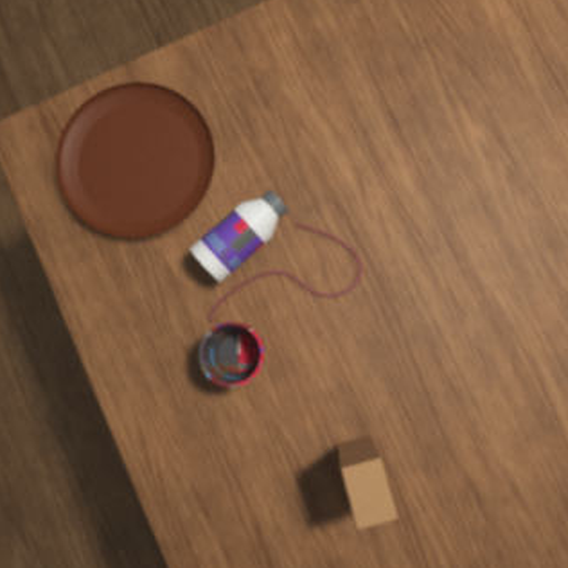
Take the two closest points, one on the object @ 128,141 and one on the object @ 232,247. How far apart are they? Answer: Around 32 mm
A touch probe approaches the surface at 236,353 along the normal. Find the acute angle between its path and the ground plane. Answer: Around 90 degrees
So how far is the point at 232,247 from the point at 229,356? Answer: Around 119 mm
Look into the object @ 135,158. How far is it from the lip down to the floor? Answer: Around 12 mm
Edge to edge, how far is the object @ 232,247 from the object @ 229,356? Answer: Around 46 mm
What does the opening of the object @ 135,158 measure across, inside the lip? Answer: Around 175 mm
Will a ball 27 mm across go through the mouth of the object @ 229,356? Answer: Yes
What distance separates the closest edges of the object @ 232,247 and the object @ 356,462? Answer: Around 211 mm
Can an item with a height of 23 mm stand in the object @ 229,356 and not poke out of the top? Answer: Yes
